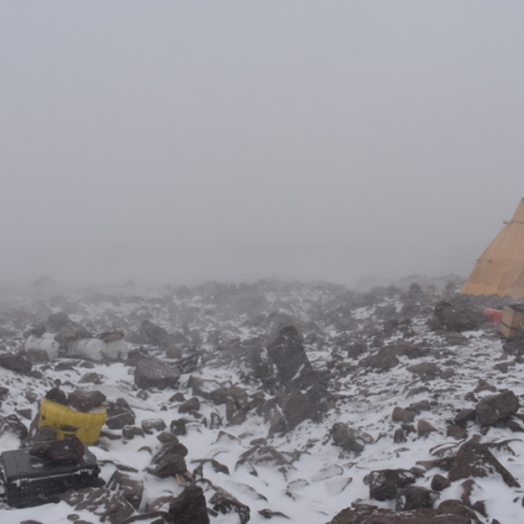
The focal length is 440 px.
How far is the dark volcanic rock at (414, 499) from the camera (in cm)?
366.4
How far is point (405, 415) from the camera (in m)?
5.312
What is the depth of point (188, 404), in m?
6.773
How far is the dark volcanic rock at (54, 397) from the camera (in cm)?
516.4
